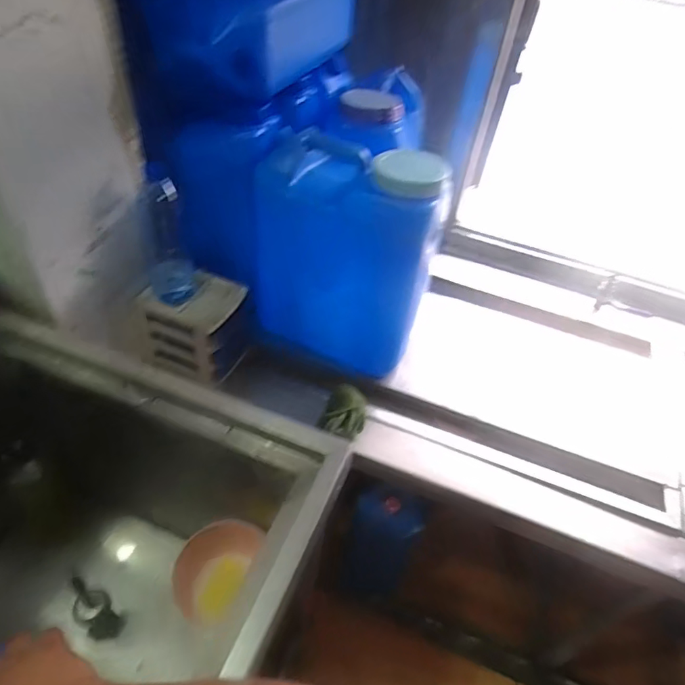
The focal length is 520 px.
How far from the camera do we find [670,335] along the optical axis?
51.34 inches

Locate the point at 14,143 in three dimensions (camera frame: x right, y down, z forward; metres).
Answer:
(-0.399, -0.242, 0.630)

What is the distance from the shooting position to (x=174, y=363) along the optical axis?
41.81 inches

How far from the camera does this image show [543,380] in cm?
140.5

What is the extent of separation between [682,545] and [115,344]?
3.539 feet

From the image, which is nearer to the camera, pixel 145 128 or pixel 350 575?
pixel 145 128

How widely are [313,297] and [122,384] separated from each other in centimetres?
41.4

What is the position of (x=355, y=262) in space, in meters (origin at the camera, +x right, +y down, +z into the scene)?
(0.024, -0.150, 0.975)

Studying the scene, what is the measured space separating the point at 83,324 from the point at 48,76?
0.36m

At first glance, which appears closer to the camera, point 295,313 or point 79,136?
point 79,136

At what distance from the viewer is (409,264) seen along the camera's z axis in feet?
3.13

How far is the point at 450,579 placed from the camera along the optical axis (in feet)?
4.72

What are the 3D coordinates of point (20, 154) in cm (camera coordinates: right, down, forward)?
(-39.9, -23.3, 64.3)

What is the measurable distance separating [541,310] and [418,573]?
798mm

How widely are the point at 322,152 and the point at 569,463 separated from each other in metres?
0.75

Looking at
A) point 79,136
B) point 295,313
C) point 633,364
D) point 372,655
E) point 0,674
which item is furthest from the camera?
point 633,364

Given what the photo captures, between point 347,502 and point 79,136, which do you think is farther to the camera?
point 347,502

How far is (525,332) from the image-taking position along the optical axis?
4.510 ft

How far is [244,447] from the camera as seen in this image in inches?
27.25

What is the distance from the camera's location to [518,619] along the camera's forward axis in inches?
54.21

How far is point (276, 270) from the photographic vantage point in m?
0.99

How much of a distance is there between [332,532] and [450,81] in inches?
51.16

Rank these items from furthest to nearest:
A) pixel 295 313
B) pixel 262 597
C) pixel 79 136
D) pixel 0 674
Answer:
pixel 295 313, pixel 79 136, pixel 262 597, pixel 0 674
